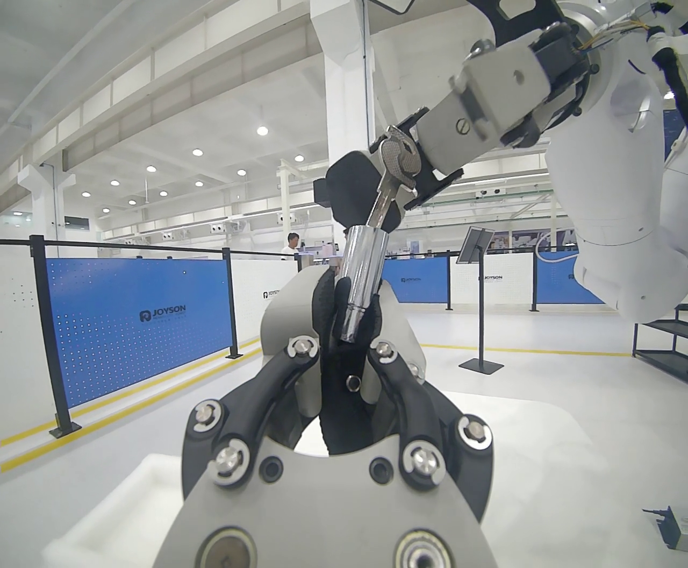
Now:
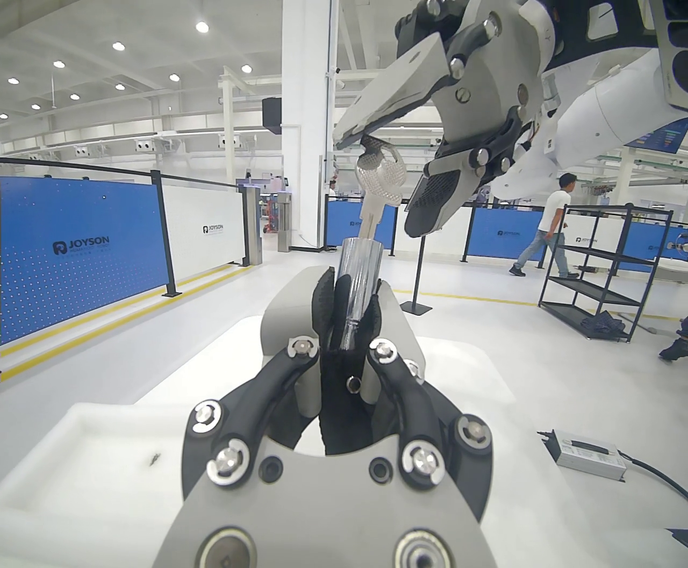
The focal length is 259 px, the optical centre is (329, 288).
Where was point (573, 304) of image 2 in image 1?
[673, 350]
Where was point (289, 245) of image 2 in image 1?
hidden
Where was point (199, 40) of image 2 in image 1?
[261, 141]
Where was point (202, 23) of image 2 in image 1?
[263, 128]
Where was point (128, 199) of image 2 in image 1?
[203, 273]
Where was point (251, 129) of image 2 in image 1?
[305, 206]
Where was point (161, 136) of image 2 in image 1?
[231, 219]
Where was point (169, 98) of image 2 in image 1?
[237, 188]
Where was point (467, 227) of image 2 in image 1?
[532, 271]
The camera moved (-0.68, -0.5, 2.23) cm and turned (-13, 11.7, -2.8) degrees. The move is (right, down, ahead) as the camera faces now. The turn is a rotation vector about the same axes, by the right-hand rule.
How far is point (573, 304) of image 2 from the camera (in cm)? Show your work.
Same point in image 1: (673, 350)
Lens distortion: too large to triangulate
Estimated depth ≈ 260.0 cm
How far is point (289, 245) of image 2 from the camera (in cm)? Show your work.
Same point in image 1: hidden, so can't triangulate
Estimated depth ≈ 534.8 cm
